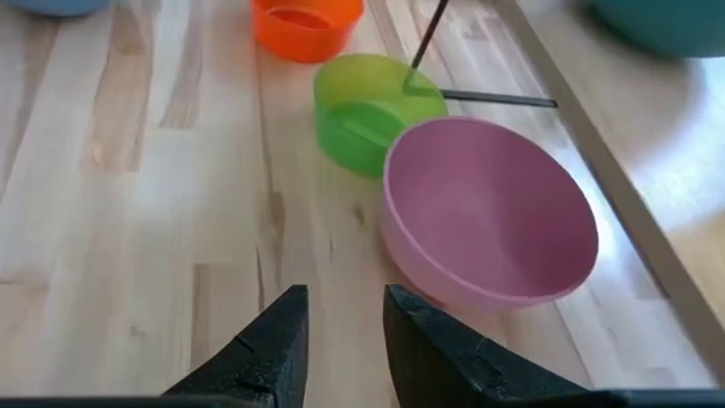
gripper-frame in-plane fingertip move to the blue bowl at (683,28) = 7.7 inches to the right; 3.2 inches up
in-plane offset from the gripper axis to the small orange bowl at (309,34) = 0.6 inches to the left; 3.7 inches up
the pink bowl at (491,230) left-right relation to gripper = right
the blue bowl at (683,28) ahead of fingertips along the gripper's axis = 6.6 inches
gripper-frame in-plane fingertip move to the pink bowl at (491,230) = 5.2 inches to the right; 2.3 inches down
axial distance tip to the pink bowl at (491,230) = 9.0 inches
